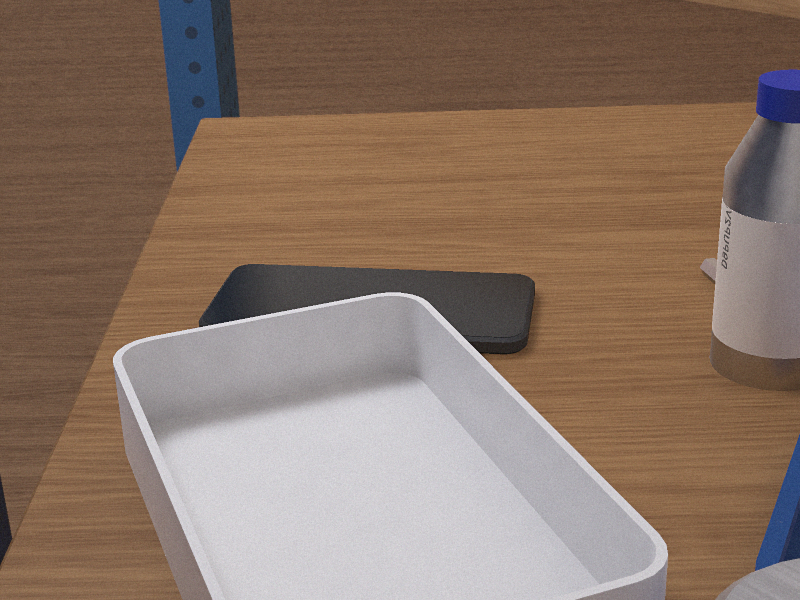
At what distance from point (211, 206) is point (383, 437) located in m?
0.285

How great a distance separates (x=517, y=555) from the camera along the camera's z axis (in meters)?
0.437

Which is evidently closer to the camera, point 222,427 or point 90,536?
point 90,536

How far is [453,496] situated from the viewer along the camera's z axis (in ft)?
1.542

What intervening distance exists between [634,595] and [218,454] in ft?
0.631

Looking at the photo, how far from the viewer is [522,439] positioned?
46.0cm

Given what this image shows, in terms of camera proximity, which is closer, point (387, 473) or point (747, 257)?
point (387, 473)

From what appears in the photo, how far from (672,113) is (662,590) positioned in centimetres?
56.5

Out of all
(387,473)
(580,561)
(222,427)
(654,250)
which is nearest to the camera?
(580,561)

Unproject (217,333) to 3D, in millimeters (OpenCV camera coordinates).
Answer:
(-73, 13, 519)

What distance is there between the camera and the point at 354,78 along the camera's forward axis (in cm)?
335.7

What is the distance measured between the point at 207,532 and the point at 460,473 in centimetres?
9.5

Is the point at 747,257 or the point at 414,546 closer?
the point at 414,546

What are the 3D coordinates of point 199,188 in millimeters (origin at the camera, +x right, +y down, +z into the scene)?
(-120, -67, 780)

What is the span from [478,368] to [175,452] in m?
0.121

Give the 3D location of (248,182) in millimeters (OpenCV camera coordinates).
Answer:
(-91, -71, 787)

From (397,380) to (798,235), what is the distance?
17.2 cm

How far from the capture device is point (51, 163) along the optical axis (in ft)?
9.227

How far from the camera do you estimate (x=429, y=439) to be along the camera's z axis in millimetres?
506

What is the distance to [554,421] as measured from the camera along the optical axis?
0.522 meters

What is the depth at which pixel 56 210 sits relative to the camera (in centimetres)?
255.3

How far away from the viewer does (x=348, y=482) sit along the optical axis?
18.91 inches

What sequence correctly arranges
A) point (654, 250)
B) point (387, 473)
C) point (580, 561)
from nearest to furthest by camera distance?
point (580, 561) → point (387, 473) → point (654, 250)
